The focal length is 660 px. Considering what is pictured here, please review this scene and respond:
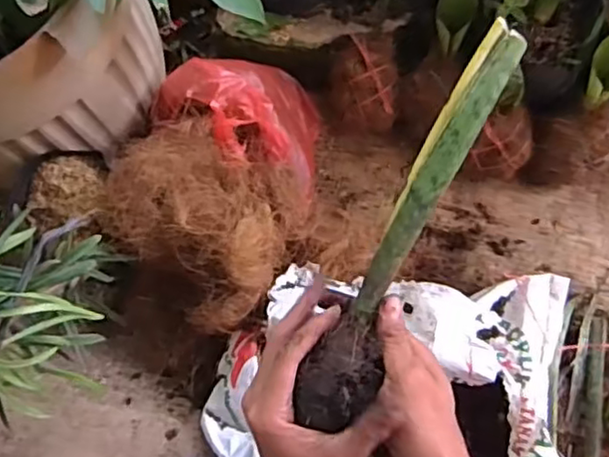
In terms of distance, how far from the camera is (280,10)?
787 mm

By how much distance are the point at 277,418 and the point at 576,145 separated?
1.613 feet

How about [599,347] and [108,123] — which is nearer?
[108,123]

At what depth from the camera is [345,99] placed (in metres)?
0.761

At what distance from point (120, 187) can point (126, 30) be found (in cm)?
16.1

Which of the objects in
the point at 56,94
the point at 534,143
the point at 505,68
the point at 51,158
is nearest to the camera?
the point at 505,68

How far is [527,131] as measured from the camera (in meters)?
0.743

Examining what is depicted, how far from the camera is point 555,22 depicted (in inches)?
28.82

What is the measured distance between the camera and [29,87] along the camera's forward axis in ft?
1.868

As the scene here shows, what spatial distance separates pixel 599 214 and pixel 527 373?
22.9cm

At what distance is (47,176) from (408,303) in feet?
1.266

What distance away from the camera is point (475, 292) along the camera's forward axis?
781 millimetres

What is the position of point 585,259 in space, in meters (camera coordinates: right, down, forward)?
(0.332, 0.037, 0.781)

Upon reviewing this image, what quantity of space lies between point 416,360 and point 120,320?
37.2 centimetres

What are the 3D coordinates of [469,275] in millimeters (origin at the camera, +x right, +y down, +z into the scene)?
(196, 56, 787)

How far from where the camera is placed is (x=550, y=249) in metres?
0.782

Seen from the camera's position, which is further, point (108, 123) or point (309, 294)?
point (108, 123)

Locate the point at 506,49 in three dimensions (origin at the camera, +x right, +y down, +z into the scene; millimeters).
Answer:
(133, -118, 437)

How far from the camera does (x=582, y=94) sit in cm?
71.3

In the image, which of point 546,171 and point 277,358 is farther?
point 546,171

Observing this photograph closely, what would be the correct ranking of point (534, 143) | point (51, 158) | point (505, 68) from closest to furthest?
1. point (505, 68)
2. point (51, 158)
3. point (534, 143)

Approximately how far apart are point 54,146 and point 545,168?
0.538 m

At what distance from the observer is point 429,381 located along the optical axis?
41.9 cm
